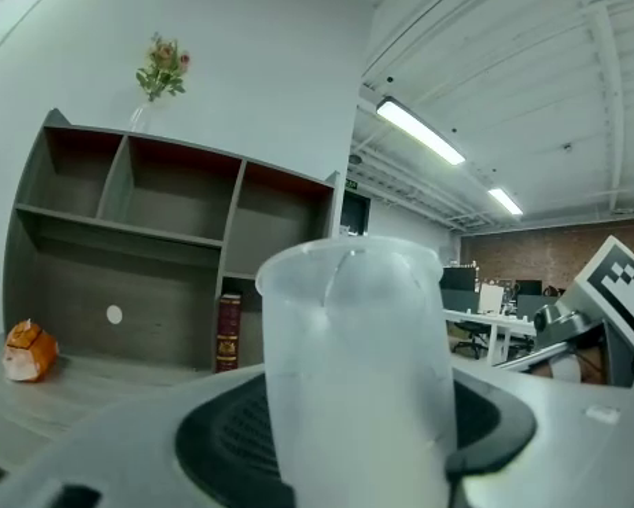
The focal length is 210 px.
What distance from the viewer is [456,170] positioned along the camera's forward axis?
8.847 ft

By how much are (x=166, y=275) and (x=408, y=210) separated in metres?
4.63

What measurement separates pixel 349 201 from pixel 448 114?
84.30 inches

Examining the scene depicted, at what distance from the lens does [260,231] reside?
0.63 meters

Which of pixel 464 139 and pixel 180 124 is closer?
pixel 180 124

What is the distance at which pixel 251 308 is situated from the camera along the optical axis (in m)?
0.60

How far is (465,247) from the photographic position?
4.72m

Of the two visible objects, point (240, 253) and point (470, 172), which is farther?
point (470, 172)

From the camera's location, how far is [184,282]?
534 mm

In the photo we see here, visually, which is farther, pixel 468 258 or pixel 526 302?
pixel 468 258

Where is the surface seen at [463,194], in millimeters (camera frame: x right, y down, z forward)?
(2754, -1189, 3291)

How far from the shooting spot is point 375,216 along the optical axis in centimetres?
394.8

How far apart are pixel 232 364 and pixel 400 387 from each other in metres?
0.47

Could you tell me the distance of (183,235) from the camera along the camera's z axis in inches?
17.24

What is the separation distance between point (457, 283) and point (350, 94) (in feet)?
7.64

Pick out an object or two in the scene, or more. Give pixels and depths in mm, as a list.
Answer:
- cup [358,386]: 65 mm

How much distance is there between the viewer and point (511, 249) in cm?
357.1

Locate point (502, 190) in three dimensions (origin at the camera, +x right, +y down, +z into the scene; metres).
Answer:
(2.764, -1.019, 2.317)
